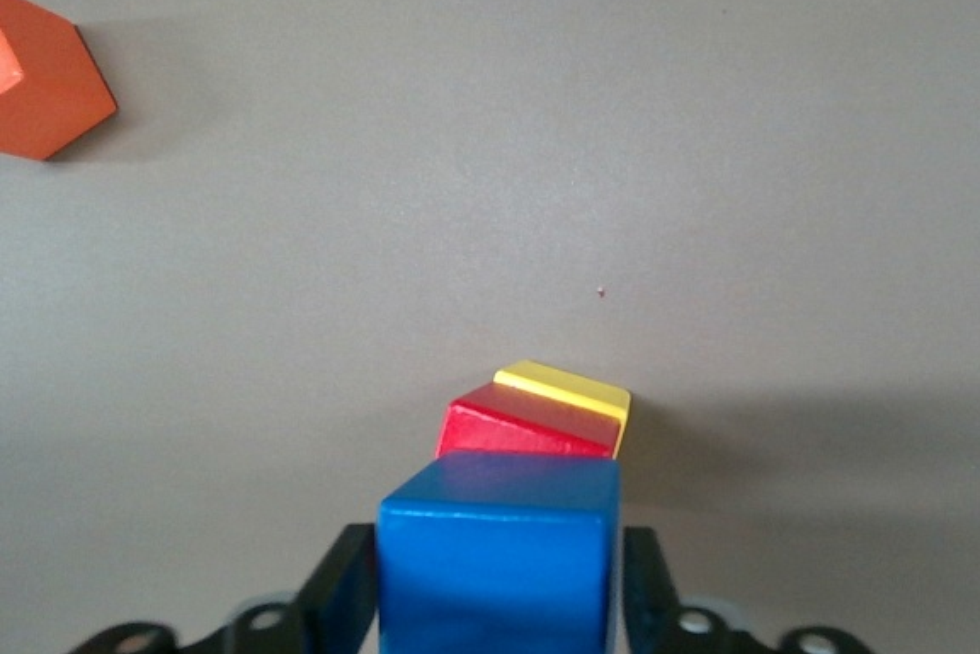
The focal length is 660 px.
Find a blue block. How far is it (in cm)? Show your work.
Pixel: (497, 591)
Edges: (379, 586), (615, 596)
Apparent span = √((615 − 379)² + (596 − 586)²) = 236 px
Actual span ≈ 5.0 cm
Distance = focal length × actual span ÷ apparent span = 660 × 5.0 ÷ 236 = 14.0 cm
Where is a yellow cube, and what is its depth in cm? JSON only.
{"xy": [562, 389], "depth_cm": 24.5}
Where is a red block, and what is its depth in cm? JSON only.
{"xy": [519, 424], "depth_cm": 19.2}
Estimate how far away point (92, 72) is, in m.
0.31
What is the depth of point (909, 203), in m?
0.26
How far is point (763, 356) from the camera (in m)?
0.27
